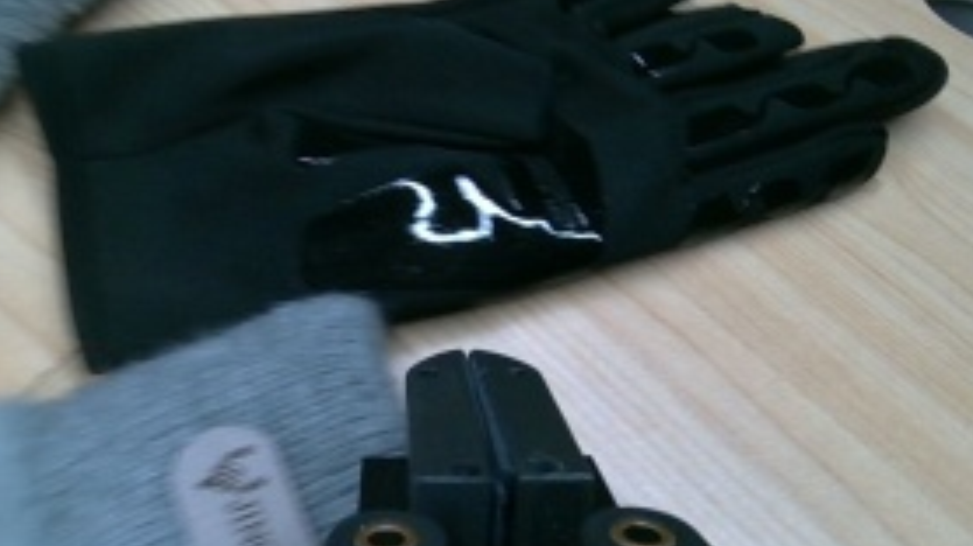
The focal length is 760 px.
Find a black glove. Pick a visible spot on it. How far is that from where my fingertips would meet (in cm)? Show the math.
Where the fingertips would meet: at (461, 404), depth ≈ 11.2 cm
Black glove: at (432, 169), depth ≈ 16.7 cm
Ahead = object depth − fingertip depth = 16.7 − 11.2 = 5.5 cm
Right of the fingertips ≈ -0.2 cm
Down from the fingertips ≈ -4.8 cm
Total distance = √(ahead² + right² + down²) = √(5.5² + (-0.2)² + (-4.8)²) = 7.3 cm
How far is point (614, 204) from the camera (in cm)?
16.8
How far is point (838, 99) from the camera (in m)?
0.184
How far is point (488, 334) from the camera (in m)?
0.166
